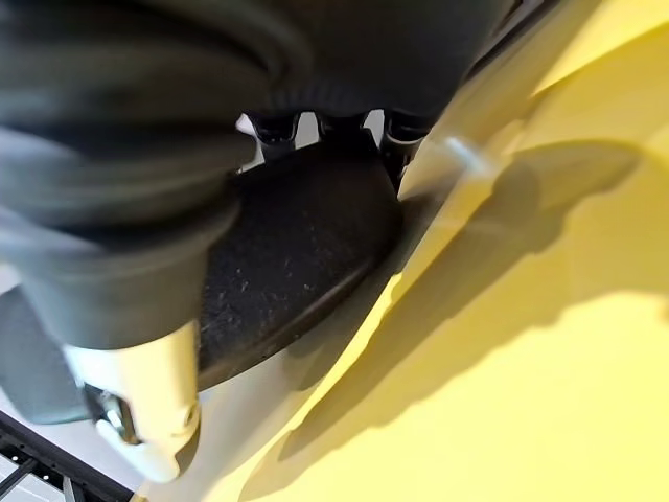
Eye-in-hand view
quick check: pixel (147, 418) or pixel (344, 273) closer to cam? -> pixel (147, 418)
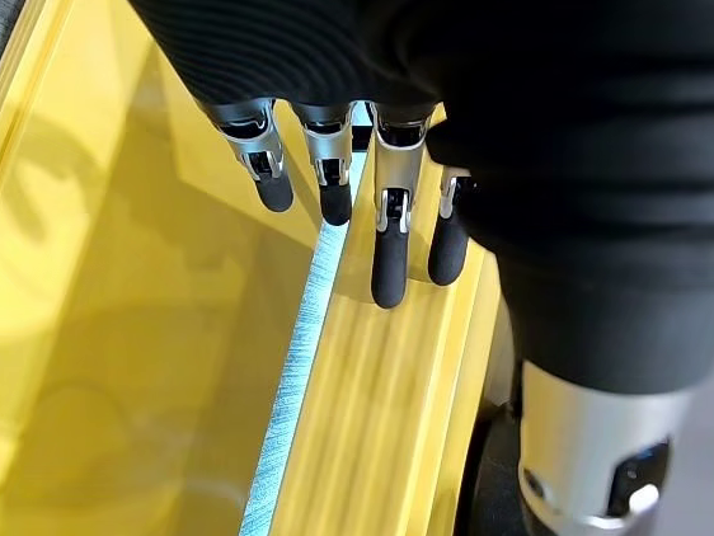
quick check: pixel (23, 214) or pixel (255, 5) closer to cam? -> pixel (255, 5)
